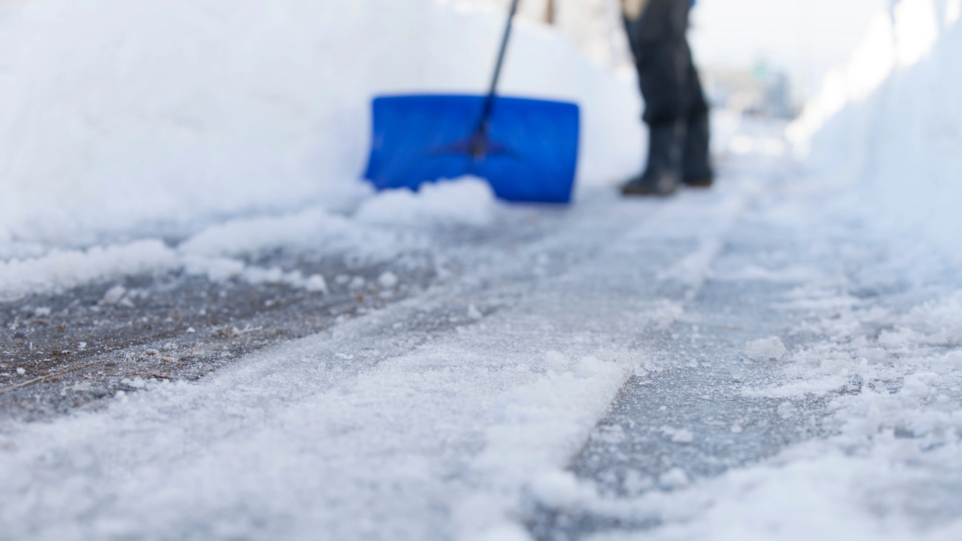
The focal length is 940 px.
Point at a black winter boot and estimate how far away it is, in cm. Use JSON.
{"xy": [697, 153], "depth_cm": 354.5}
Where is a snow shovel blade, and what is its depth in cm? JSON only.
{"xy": [451, 153], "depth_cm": 278.2}
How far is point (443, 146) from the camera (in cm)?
277.6
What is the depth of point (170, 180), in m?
2.448
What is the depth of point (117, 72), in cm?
235.1
